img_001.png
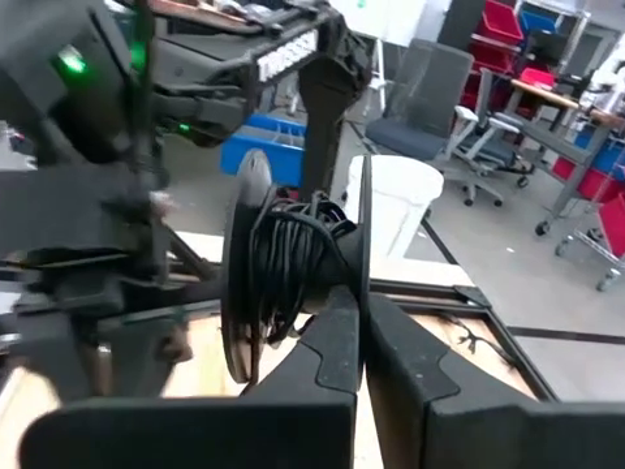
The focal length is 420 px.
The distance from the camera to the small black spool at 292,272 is 12.5 cm.
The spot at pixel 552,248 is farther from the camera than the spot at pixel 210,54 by 291.1 cm.
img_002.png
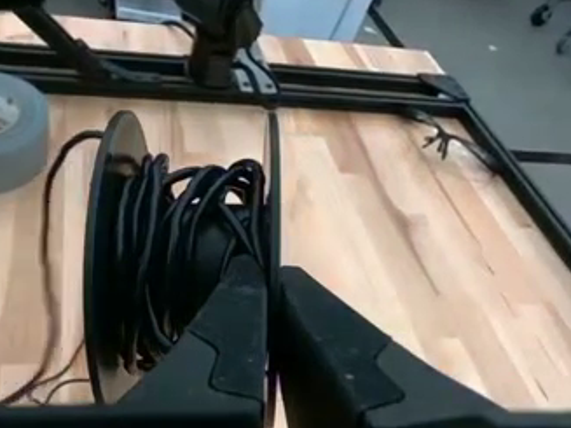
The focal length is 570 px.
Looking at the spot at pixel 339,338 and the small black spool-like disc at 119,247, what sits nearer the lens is the spot at pixel 339,338.
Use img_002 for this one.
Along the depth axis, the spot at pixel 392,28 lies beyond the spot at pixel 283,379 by 278.4 cm.
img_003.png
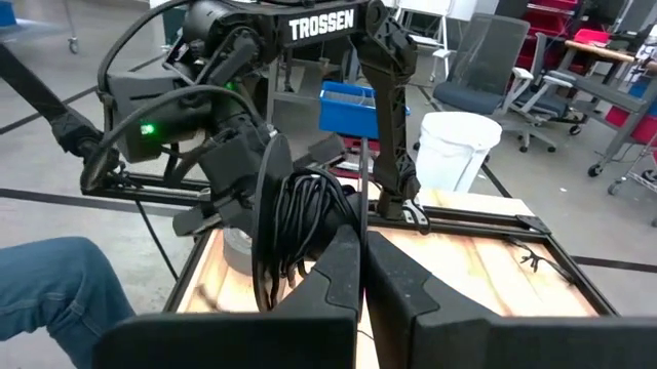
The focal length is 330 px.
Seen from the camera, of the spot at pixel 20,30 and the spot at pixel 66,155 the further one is the spot at pixel 20,30.
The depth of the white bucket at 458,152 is 177.8 cm.
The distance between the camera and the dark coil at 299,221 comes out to 12.3 cm.
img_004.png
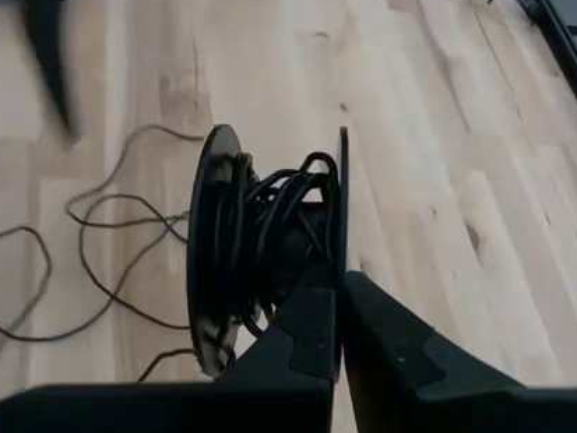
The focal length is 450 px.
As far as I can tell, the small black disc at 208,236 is 11.9 cm from the camera.
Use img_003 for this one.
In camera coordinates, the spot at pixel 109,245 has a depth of 156.4 cm.
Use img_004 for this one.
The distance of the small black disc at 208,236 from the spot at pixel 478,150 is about 41.0 cm.
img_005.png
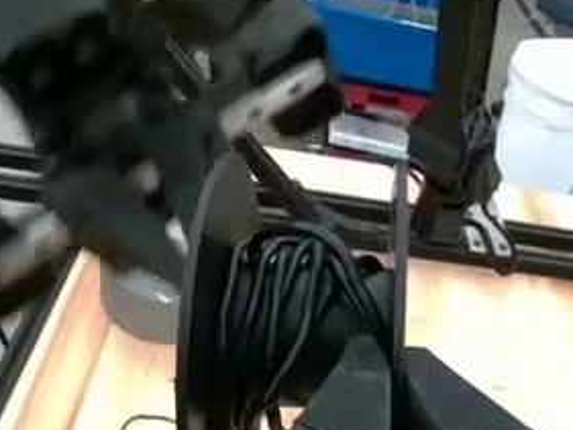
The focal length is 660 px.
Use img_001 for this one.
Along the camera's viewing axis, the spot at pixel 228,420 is 3.5 cm out.
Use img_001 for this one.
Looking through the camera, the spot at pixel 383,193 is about 181.1 cm away.
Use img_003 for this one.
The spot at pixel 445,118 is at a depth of 190.7 cm.
